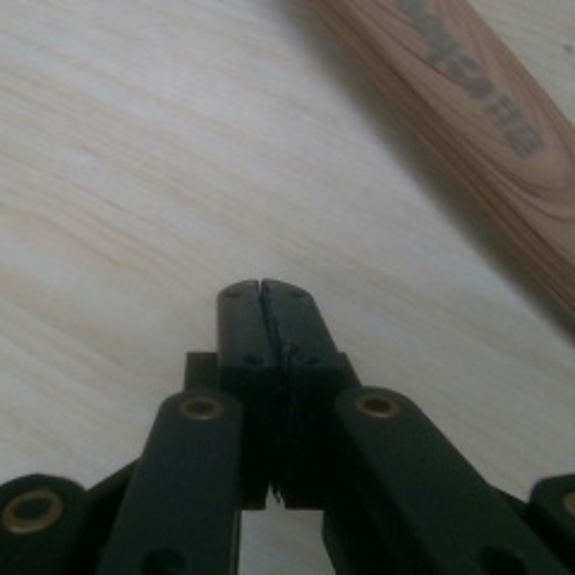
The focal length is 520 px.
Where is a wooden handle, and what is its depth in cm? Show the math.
Pixel: (475, 104)
Endpoints: (482, 202), (573, 128)
Size in pixels = sqrt((573 - 482)^2 + (202 - 128)^2) = 117 px
Physical size ≈ 2.4 cm
Depth = focal length * physical size / size in pixels = 520 * 2.4 / 117 = 10.7 cm
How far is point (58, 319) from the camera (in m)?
0.142
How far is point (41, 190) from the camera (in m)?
0.141
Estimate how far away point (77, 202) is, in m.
0.139
